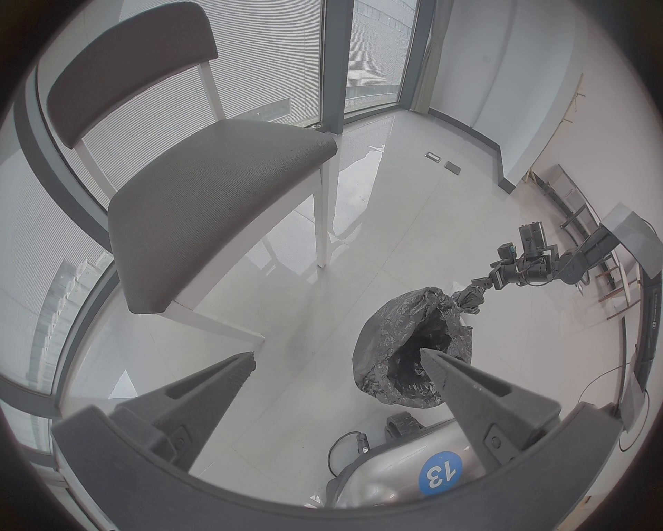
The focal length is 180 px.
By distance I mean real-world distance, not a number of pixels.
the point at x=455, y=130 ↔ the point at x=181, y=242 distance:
2748 mm
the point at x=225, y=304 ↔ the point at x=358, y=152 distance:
1141 mm
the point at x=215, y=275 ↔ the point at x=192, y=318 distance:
77 mm
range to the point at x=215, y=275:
220 mm
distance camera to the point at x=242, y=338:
385 mm
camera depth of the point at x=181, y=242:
151 mm
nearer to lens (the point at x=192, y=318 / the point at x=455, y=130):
The point at x=192, y=318
